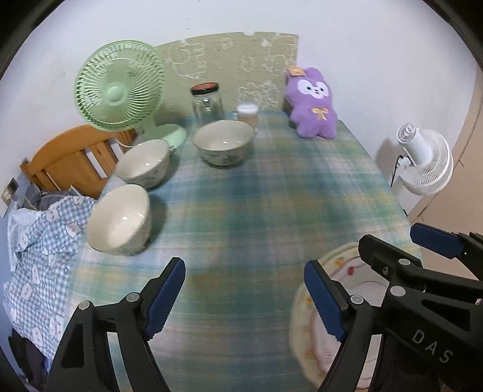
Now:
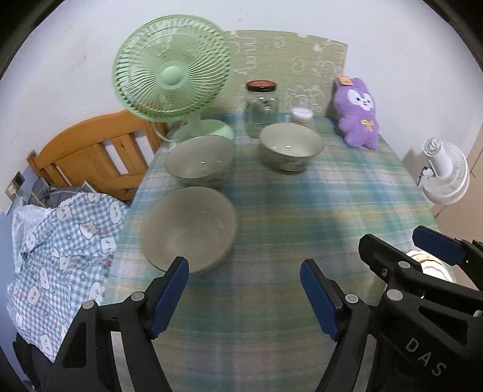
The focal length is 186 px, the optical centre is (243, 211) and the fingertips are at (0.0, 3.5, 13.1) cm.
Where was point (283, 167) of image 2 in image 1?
[213, 162]
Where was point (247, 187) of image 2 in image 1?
[184, 183]
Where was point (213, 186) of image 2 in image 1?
[149, 184]
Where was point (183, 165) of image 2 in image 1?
[131, 168]
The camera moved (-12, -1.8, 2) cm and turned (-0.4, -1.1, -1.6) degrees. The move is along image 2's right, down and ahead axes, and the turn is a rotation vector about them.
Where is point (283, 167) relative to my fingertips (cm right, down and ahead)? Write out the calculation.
In image 1: (213, 162)
Lens distortion: small
With the camera's turn undone = (213, 162) rotated by (0.4, 1.1, 1.6) degrees = (218, 160)
Disparity in x = 218 − 283 = -65 px
Pixels from centre = 218 − 243 = -25 px
Depth = (focal length × move right − pixels from centre × move ahead) ÷ disparity = (186 × (-12) − (-25) × 2) ÷ (-65) = (-2232 − (-50)) ÷ (-65) = -2182 ÷ (-65) = 33.6 cm
Right of the camera ≈ 7.4 cm
Down from the camera ≈ -8.1 cm
From the fingertips = (right, down, depth) − fingertips = (7.4, -8.1, 33.6) − (0.0, 3.5, 13.1) = (7.4, -11.6, 20.5) cm
Is that point where the fingertips would close? no
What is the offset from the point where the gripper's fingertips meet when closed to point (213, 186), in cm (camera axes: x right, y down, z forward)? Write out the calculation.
In image 1: (149, 184)
Lens distortion: too large to triangulate
Estimated depth ≈ 30.8 cm
Right of the camera = (x − centre x) × depth ÷ focal length = (213 − 243) × 30.8 ÷ 186 = -5.0 cm
Down from the camera = (y − centre y) × depth ÷ focal length = (186 − 211) × 30.8 ÷ 186 = -4.1 cm
From the fingertips = (right, down, depth) − fingertips = (-5.0, -4.1, 30.8) − (0.0, 3.5, 13.1) = (-5.0, -7.6, 17.7) cm
Is that point where the fingertips would close? no
